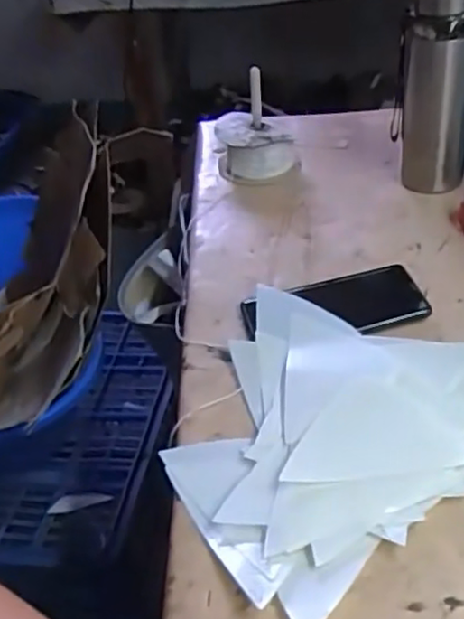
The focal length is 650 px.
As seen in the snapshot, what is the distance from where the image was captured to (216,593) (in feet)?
1.36

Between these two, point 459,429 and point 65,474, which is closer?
point 459,429

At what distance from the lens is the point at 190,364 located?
0.58 metres

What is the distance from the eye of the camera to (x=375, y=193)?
2.544 ft

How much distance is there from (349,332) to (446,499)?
0.574ft

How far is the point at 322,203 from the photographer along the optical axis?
75.9 centimetres

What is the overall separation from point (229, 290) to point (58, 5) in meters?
1.62

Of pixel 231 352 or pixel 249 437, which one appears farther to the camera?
pixel 231 352

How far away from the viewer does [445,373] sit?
1.662 feet

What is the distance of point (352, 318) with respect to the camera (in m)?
0.57

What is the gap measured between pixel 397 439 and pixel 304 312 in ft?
0.53

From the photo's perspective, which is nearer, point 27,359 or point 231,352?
point 231,352

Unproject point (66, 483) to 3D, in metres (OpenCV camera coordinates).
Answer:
(-0.219, 0.232, 0.893)

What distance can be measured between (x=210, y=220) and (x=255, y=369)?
0.25 meters

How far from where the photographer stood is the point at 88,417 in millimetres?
977

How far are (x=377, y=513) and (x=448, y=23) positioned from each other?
46.7 cm

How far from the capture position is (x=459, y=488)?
1.437 feet

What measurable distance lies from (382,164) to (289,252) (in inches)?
8.31

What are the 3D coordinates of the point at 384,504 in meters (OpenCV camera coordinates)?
(0.103, 0.132, 0.429)

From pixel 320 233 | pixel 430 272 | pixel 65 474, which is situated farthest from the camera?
pixel 65 474

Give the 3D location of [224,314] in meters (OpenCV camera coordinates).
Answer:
(-0.006, 0.005, 0.615)

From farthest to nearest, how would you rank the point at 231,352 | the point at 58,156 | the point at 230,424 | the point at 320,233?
the point at 58,156 > the point at 320,233 > the point at 231,352 > the point at 230,424

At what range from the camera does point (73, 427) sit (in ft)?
3.19
